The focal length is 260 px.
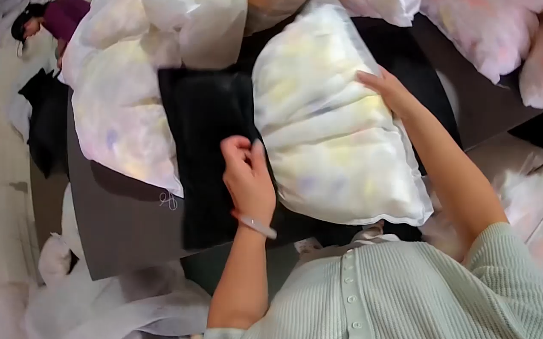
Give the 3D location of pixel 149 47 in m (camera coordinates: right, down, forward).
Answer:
(-0.252, -0.248, 0.452)

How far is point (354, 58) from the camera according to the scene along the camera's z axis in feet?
1.198

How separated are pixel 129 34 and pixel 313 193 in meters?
0.573

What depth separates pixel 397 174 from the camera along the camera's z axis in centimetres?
32.9

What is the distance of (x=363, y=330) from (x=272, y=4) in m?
0.584

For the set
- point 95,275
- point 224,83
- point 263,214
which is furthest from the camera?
point 95,275

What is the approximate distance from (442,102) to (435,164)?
0.262m

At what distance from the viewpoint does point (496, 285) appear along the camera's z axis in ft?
0.543

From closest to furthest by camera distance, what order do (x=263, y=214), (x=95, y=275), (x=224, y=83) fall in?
(x=263, y=214) < (x=224, y=83) < (x=95, y=275)

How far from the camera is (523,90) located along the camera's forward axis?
40.1cm

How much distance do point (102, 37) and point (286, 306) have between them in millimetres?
725

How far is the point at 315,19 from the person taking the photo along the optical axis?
0.378 m

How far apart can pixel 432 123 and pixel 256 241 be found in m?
0.297

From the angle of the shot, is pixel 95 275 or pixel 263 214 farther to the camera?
pixel 95 275

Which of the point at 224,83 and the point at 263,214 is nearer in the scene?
the point at 263,214

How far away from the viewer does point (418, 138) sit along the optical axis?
0.337 meters

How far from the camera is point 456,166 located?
290mm

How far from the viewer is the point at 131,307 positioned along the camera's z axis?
1.070m

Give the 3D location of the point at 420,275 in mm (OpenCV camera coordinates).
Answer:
(170, 122, 248)

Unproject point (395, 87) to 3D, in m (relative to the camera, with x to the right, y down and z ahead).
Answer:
(0.184, -0.126, 0.349)

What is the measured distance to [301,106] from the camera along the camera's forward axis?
1.217 feet

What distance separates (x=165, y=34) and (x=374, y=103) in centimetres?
42.0
